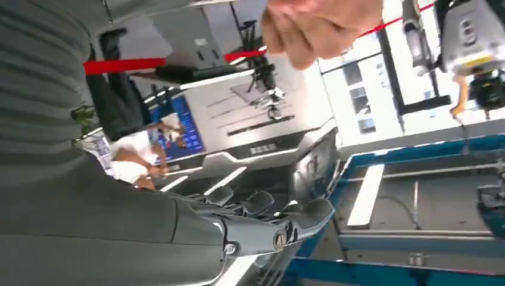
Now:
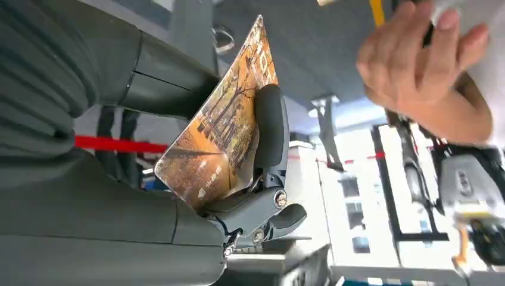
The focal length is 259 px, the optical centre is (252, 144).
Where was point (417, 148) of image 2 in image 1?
[418, 6]
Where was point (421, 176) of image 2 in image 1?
[423, 35]
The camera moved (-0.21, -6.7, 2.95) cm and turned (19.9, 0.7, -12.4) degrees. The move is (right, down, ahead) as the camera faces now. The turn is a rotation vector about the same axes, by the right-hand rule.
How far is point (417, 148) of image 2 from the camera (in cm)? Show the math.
Match in image 1: (418, 6)
Lens distortion: small
Corrected for the turn = (418, 6) rotated by (-19.9, -0.7, 12.4) degrees = (413, 140)
Shift in y = 140 - 148 = -8 px, too small to triangulate
Depth ≈ 175.3 cm
